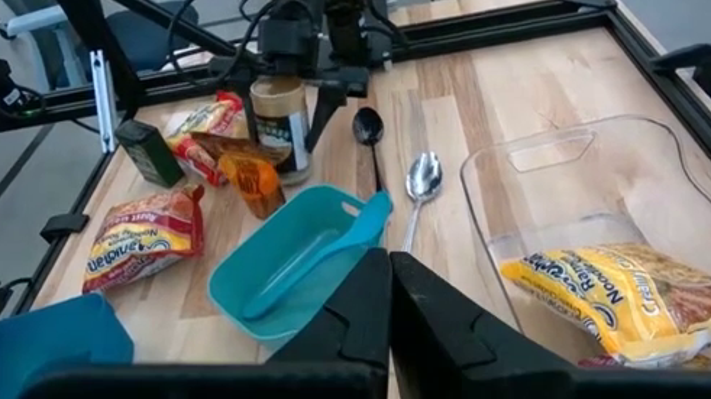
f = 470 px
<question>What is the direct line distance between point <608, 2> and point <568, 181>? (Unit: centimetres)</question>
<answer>The distance separating point <608, 2> and point <568, 181> is roughly 35.9 cm.</answer>
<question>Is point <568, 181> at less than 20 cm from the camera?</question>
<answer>No.</answer>
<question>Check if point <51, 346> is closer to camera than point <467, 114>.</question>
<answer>Yes.</answer>
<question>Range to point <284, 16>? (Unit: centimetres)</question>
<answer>The camera sees point <284, 16> at a depth of 49.2 cm.</answer>
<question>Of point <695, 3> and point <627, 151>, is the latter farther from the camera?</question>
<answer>No.</answer>
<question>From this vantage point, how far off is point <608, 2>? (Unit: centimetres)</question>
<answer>The distance from the camera to point <608, 2> is 67.5 cm.</answer>
